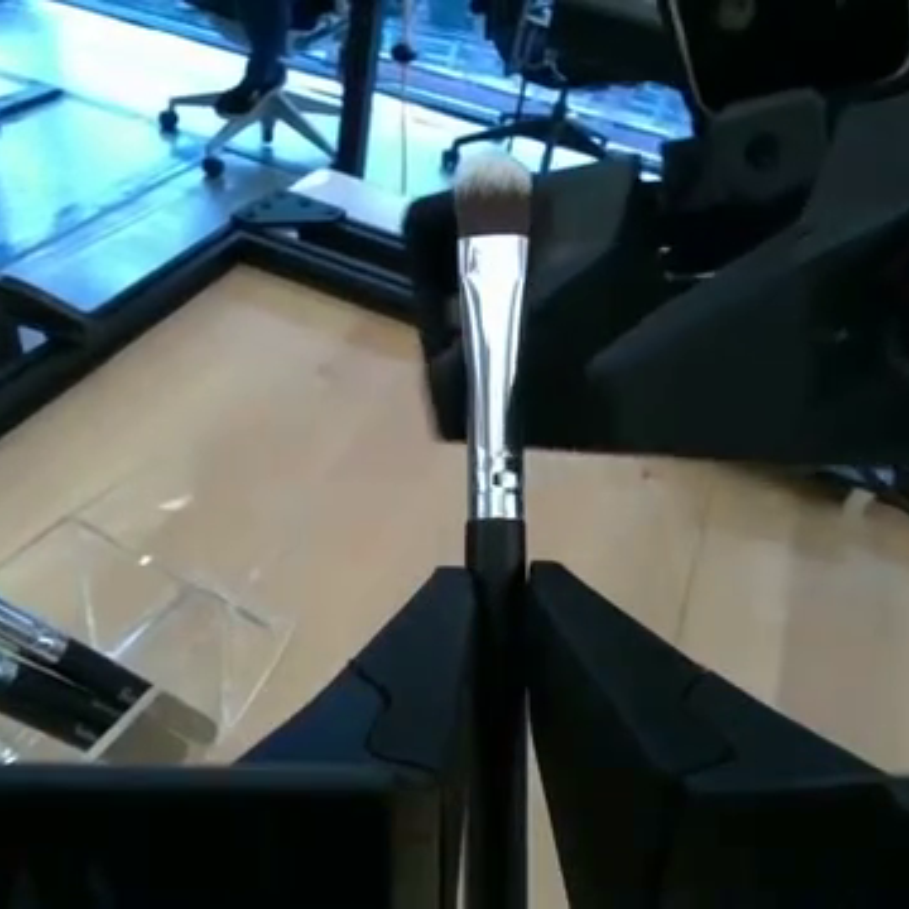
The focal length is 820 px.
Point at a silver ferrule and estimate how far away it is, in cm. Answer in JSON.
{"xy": [488, 253], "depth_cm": 11.7}
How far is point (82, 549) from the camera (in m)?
0.359
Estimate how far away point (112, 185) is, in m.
2.369
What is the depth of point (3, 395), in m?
0.403
